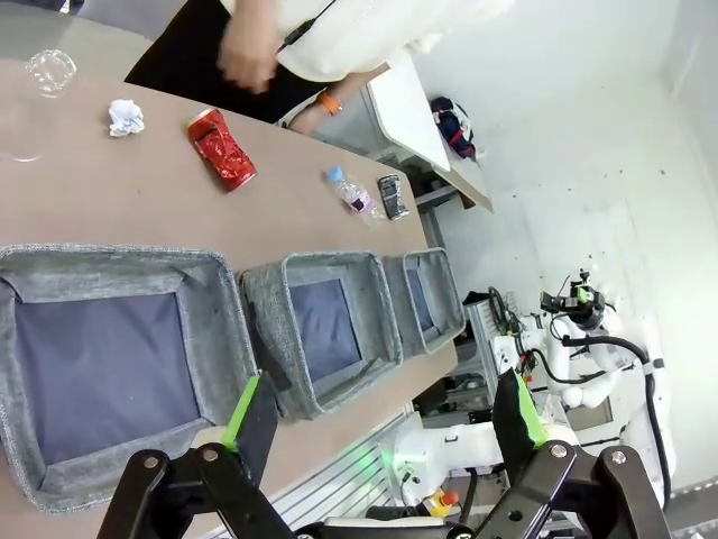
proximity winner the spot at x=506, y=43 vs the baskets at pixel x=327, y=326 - The baskets at pixel x=327, y=326
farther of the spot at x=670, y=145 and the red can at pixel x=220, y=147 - The spot at x=670, y=145
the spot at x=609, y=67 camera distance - 9.0 ft
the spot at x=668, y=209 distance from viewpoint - 9.5 ft
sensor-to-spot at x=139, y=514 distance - 0.2 ft
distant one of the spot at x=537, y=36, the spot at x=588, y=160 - The spot at x=588, y=160
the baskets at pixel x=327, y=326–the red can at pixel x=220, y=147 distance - 1.1 ft
